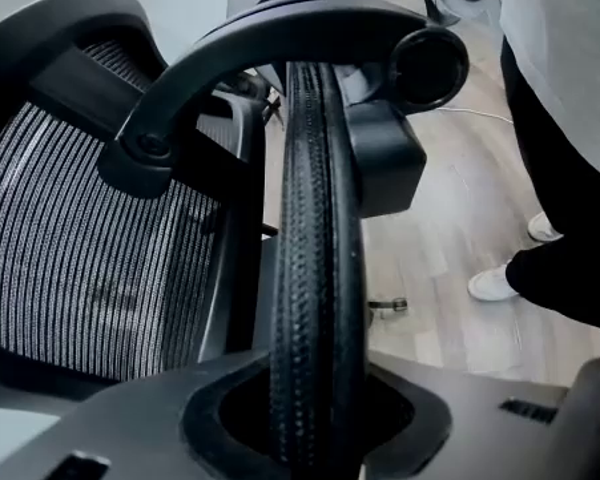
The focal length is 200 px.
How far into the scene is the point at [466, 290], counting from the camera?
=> 23.5 in
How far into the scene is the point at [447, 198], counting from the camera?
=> 28.5 in
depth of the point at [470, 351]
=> 20.3 in
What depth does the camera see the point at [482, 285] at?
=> 21.7 in
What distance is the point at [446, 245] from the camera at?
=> 27.2 in
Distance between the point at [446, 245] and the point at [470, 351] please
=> 16.6 in
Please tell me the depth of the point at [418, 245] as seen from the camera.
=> 30.8 in
